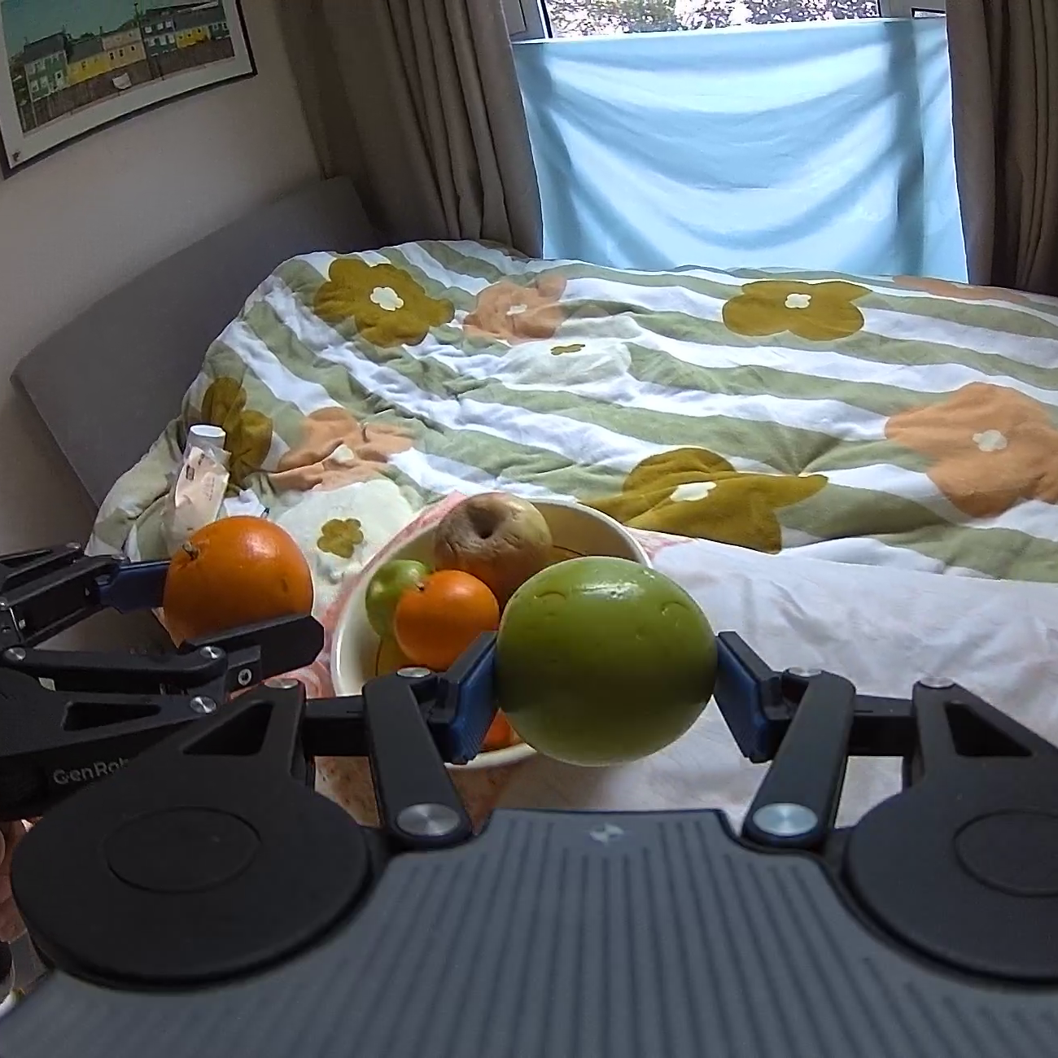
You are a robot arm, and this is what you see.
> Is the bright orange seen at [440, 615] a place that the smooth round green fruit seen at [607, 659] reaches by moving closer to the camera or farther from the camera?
farther
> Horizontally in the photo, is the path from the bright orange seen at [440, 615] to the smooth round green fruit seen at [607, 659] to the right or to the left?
right
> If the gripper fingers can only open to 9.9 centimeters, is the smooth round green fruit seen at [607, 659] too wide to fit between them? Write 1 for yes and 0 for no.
0
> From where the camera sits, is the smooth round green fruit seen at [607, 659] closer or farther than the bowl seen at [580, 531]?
closer
